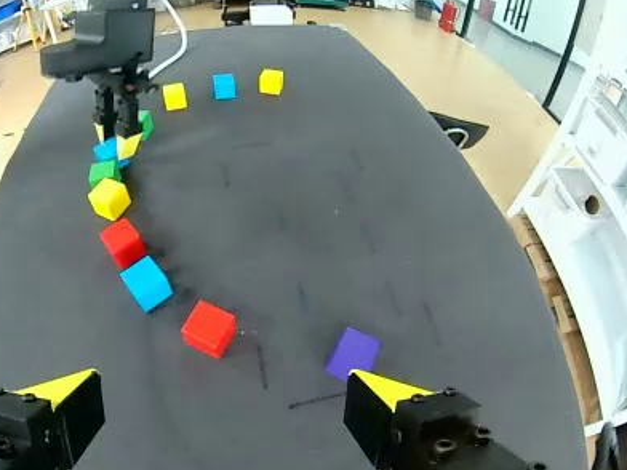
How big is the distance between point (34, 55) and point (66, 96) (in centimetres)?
360.3

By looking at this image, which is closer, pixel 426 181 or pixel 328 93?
pixel 426 181

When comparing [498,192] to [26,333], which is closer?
[26,333]

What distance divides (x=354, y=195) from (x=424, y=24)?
443.1cm

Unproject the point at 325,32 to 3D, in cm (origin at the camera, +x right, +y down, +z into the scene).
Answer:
(5.5, -48.6, 71.4)

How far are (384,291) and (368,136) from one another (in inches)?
9.34

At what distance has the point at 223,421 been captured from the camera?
0.713 ft

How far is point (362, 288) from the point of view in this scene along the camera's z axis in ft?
1.01

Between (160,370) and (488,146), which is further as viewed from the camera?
(488,146)

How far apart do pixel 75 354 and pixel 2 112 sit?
9.340 feet

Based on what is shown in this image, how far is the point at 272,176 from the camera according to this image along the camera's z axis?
37.9 centimetres

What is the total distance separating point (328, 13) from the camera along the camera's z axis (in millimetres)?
3218

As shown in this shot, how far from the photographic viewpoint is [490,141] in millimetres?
1994

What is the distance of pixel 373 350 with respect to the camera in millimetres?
241

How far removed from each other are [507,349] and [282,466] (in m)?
0.24

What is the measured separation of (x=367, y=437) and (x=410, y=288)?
0.782ft

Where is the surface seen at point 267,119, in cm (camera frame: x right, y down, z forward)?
(-5.8, -16.2, 44.9)

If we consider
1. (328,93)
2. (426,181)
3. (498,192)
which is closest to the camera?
(426,181)

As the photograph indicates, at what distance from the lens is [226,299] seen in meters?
0.28

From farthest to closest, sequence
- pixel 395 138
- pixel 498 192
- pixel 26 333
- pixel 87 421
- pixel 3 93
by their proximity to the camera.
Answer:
pixel 3 93 → pixel 498 192 → pixel 395 138 → pixel 26 333 → pixel 87 421

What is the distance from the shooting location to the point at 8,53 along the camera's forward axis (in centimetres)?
251.7

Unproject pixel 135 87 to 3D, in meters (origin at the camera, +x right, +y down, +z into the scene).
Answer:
(-0.175, -0.159, 0.291)

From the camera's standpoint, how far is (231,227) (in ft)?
1.07
